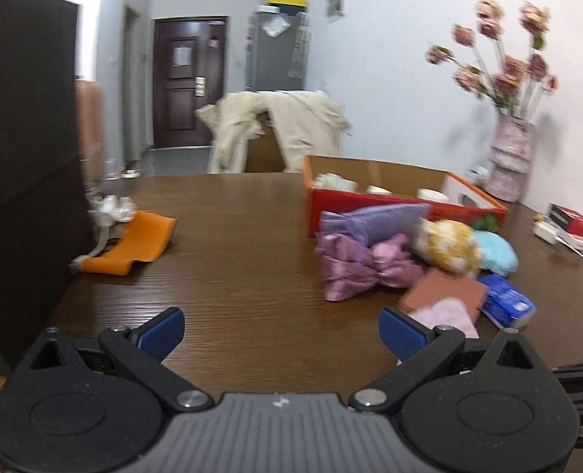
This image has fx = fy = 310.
Along the camera's viewing axis, the spot at column 485, row 85 is 25.3 inches out.
Checking the spot at column 55, row 338 against the spot at column 156, row 99, the farther from the camera turns out to be the spot at column 156, row 99.
The range from the camera to the spot at column 391, row 331 is 4.8 inches.
The distance from the camera to the spot at column 67, row 259 is 10.8 inches.
Of the pair the spot at column 390, row 121 and the spot at column 109, row 141, the one farther out is the spot at column 109, row 141.
Between the spot at column 156, row 99 and the spot at column 391, row 331, the distance is 192.9 inches.
